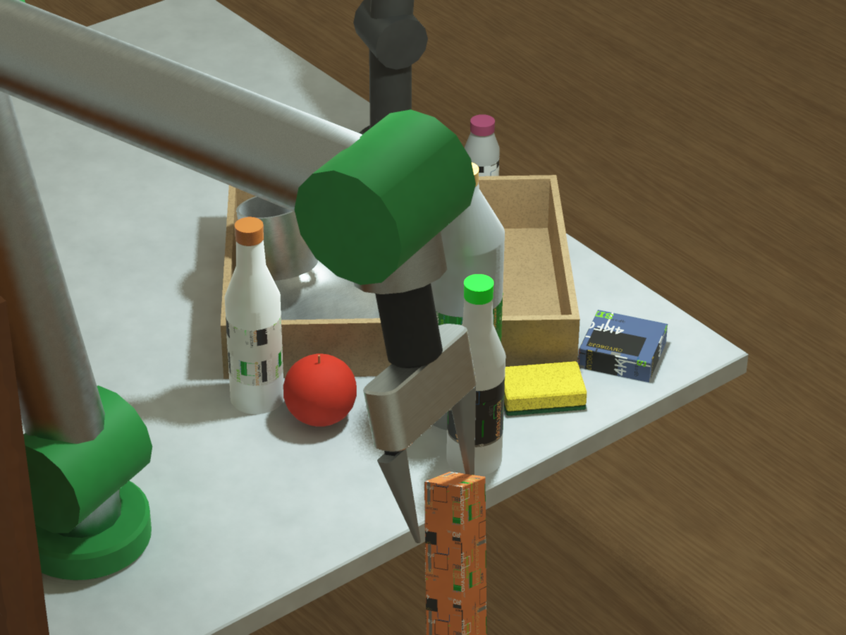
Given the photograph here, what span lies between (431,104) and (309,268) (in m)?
1.82

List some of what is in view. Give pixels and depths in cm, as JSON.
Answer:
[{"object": "box", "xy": [622, 346], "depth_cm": 248.2}, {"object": "sponge", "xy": [544, 389], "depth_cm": 242.1}]

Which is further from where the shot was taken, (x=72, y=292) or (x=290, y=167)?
(x=72, y=292)

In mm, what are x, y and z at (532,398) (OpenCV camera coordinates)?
(121, 90, 2413)

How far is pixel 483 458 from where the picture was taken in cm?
232.8

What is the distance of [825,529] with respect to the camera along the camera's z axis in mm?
3301

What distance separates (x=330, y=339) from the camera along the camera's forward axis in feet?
8.03

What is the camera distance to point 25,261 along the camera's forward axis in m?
2.05

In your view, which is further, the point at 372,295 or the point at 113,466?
the point at 372,295

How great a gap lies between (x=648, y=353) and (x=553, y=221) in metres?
0.26

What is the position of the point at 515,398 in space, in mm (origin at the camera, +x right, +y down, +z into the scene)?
(101, 90, 2410)

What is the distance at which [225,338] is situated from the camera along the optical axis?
244.1 centimetres

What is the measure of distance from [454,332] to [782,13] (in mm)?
2897

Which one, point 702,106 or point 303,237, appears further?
point 702,106

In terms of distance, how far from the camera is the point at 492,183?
2.68m

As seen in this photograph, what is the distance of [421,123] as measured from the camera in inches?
71.01

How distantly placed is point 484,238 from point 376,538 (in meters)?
0.33

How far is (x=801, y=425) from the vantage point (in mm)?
3502
